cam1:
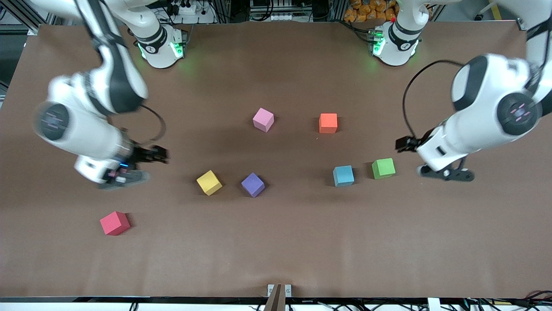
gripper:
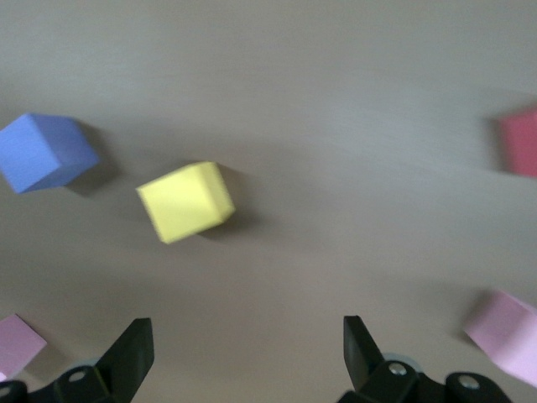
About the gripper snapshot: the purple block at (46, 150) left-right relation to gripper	left
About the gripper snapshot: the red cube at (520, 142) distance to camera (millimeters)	303
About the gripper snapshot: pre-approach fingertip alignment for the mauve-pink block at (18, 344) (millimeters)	301 to the left and 143 down
